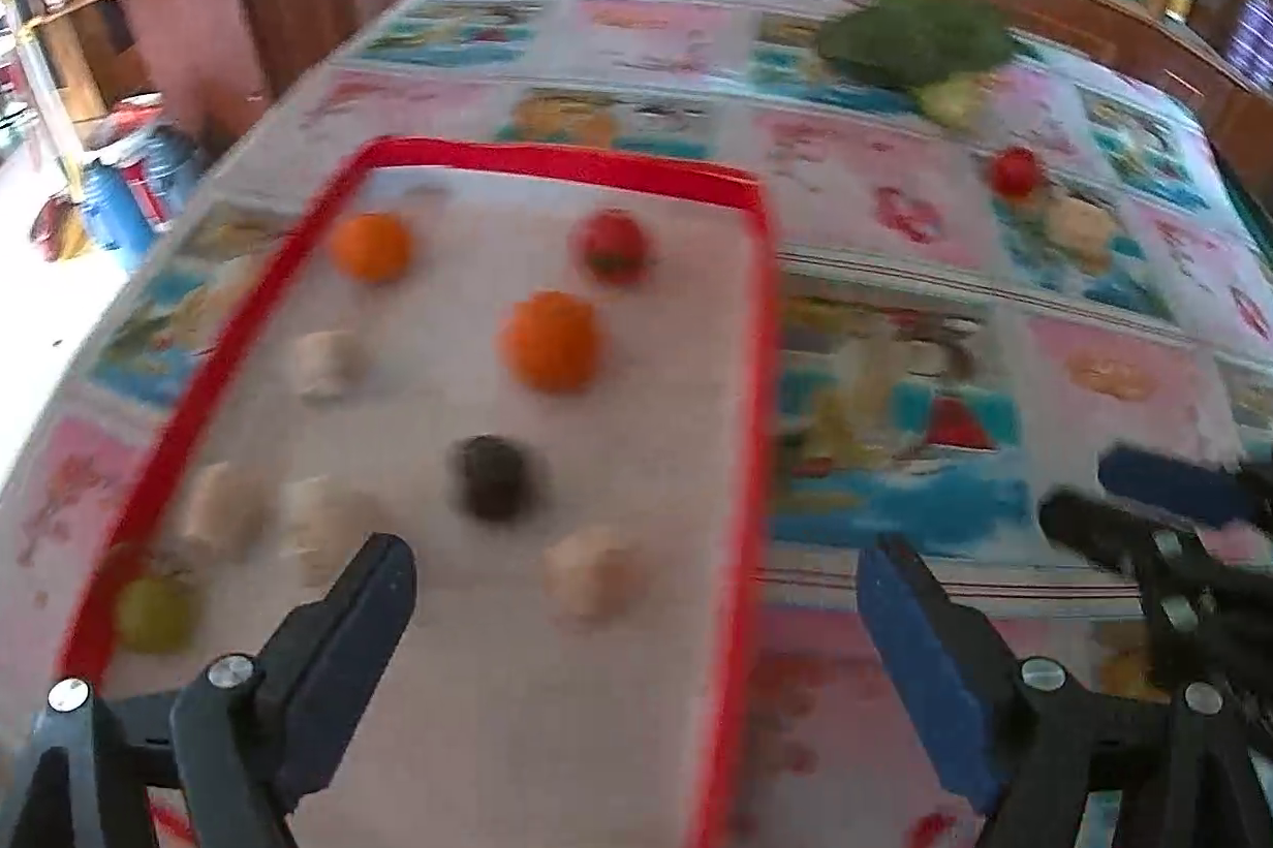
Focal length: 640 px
I need to know which is nearer the camera, the small red round fruit near (x=611, y=241) or the tray. -> The tray
Give your best guess for how wide the small red round fruit near (x=611, y=241) is. -> 31 millimetres
